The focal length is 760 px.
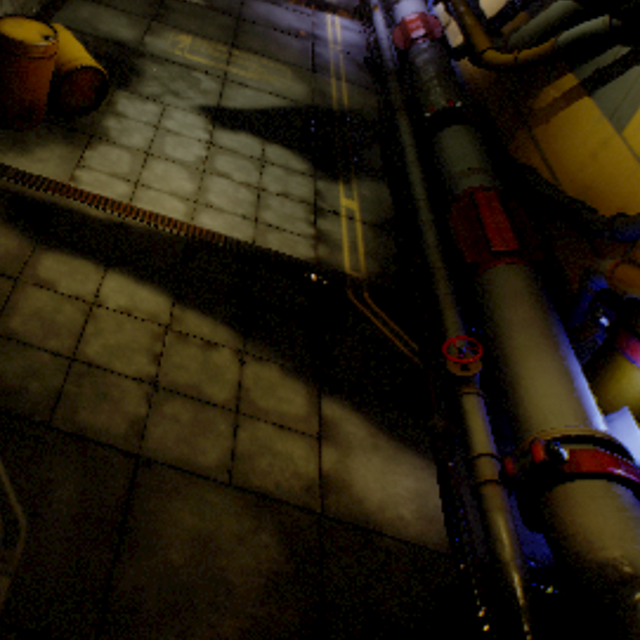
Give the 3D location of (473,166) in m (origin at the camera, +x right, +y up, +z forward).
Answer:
(1.95, 2.11, 10.58)

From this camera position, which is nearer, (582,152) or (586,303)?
(586,303)

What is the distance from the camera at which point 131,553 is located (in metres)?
5.43

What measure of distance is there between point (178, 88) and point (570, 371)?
655cm

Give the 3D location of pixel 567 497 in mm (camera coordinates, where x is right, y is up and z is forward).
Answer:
(1800, -1288, 6738)

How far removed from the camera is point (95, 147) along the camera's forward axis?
8.85 meters

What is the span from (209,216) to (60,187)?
1774 millimetres

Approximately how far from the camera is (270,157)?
1033cm

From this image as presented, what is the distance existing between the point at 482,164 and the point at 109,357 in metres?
6.21

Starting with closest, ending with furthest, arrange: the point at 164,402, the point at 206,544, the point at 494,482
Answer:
the point at 206,544, the point at 164,402, the point at 494,482

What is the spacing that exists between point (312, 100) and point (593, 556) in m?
8.18

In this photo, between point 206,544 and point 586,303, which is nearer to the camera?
point 206,544

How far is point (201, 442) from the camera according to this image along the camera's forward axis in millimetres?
6377

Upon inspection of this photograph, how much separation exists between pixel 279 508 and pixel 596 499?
2.39 meters

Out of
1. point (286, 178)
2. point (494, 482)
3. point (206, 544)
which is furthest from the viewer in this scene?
point (286, 178)

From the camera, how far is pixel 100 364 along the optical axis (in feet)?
21.3

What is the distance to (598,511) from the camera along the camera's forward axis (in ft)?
21.5

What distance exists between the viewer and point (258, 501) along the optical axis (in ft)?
20.4

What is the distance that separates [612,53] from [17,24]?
24.6 ft

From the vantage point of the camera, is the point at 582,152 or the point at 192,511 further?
the point at 582,152

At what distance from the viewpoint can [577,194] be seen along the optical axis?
10204 millimetres

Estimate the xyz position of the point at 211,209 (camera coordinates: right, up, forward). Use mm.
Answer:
(-1316, 1333, 8858)

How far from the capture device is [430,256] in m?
9.44
